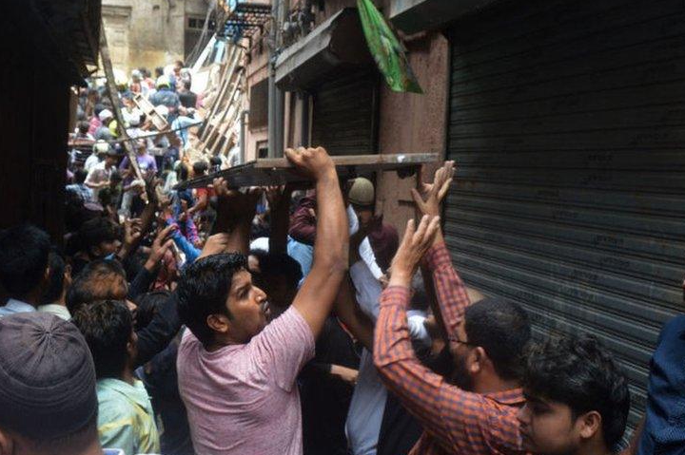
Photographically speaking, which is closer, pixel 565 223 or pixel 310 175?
pixel 310 175

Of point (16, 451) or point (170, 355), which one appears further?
point (170, 355)

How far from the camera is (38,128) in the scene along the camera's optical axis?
32.1ft

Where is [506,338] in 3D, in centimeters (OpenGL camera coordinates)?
(50, -34, -245)

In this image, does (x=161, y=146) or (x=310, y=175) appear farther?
(x=161, y=146)

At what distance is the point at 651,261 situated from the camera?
4.11m

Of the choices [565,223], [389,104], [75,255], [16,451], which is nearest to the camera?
[16,451]

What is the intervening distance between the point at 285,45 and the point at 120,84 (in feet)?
51.0

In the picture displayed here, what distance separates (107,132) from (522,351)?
19496 mm

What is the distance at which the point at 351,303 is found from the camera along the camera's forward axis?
9.92 feet

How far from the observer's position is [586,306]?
468cm

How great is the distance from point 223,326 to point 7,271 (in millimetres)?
1732

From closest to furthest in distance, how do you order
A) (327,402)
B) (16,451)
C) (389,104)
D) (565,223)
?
(16,451), (327,402), (565,223), (389,104)

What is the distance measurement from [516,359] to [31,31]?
284 inches

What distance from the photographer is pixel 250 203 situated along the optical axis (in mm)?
3524

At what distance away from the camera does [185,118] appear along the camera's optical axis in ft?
77.6

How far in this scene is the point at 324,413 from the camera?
12.4 feet

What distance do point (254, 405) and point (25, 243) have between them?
6.24 ft

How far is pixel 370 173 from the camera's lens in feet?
28.4

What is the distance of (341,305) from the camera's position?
2983 millimetres

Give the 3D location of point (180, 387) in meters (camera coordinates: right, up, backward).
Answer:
(-0.56, -0.55, -2.76)

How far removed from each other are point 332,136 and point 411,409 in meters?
8.46

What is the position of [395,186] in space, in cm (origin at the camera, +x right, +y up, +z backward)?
(53, 41, -820)
